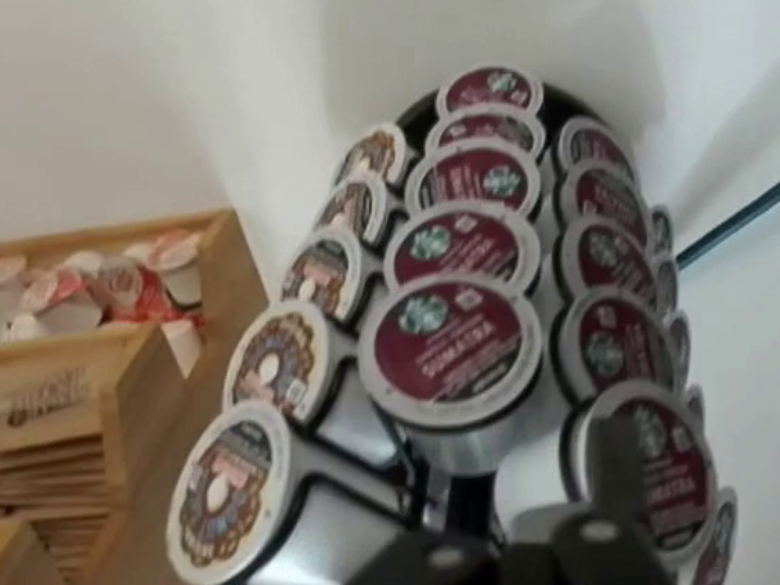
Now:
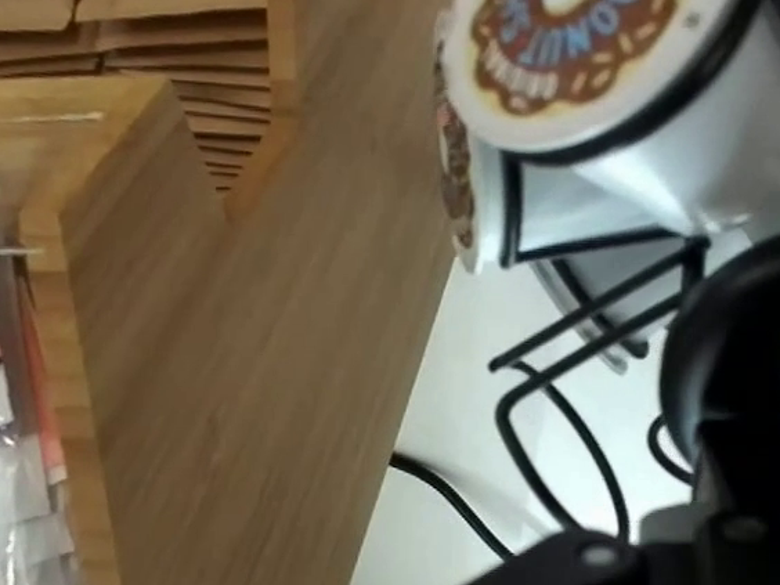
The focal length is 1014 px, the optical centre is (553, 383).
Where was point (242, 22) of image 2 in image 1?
[88, 442]
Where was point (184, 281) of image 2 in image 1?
out of view
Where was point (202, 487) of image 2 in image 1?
out of view
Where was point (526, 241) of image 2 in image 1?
out of view
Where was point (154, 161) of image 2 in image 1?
[14, 575]
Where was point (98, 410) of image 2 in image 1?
out of view
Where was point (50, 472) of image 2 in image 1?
out of view
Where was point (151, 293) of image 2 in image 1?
out of view
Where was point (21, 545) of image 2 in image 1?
out of view
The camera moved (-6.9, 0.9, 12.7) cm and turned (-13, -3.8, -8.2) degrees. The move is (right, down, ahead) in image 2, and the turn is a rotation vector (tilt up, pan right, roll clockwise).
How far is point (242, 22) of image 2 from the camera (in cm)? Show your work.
In image 1: (88, 442)
Lens distortion: small
With the camera's turn undone = (88, 442) rotated by (13, 3.8, 8.2) degrees = (172, 150)
Shift in y = 150 − 22 = 128 px
Pixels from centre = 150 − 383 = -233 px
Depth = (focal length × move down − pixels from centre × move ahead) ÷ shift = (1014 × 0.9 − (-233) × 12.7) ÷ 128 = (912.6 − (-2959.1)) ÷ 128 = 3871.7 ÷ 128 = 30.2 cm
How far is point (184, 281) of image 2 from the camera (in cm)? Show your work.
In image 1: out of view, so can't triangulate
Depth ≈ 22.9 cm
